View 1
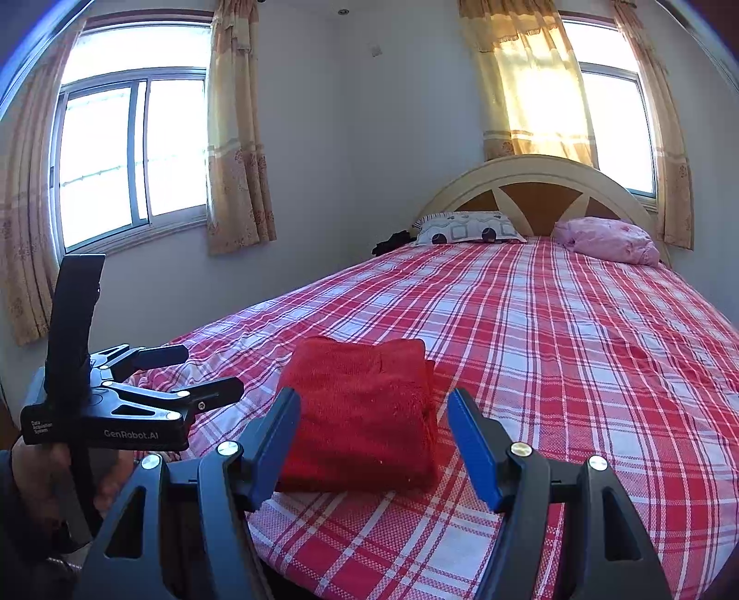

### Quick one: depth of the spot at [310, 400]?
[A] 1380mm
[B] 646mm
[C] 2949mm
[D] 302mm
D

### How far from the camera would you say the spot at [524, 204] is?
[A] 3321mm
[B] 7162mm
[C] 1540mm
C

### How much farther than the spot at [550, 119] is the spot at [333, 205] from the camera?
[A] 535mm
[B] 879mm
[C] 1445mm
B

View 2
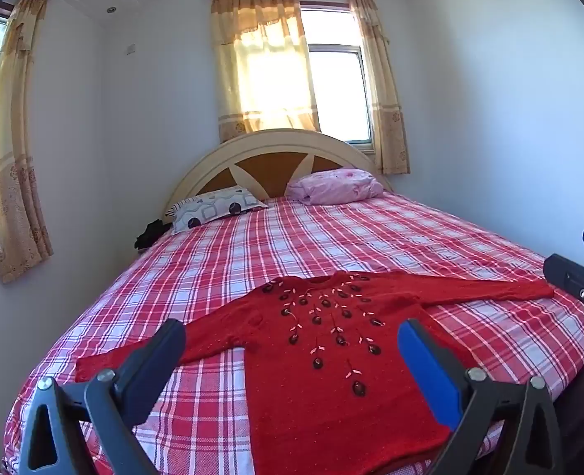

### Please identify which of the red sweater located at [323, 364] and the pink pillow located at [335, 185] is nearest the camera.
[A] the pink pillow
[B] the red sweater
B

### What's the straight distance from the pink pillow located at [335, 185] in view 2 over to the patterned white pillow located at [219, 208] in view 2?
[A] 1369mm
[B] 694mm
B

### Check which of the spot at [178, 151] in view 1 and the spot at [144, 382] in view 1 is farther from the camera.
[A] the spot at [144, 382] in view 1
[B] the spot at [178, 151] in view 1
B

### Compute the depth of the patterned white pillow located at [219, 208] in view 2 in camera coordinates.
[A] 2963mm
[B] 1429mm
B

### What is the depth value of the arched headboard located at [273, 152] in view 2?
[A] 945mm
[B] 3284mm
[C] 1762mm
C

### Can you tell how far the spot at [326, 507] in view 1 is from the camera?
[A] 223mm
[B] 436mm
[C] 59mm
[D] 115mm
A

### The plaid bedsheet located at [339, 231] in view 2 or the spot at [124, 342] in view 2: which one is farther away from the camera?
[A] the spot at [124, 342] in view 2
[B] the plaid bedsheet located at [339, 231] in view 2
B

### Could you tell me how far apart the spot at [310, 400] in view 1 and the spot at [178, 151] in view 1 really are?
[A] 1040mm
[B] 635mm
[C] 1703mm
C

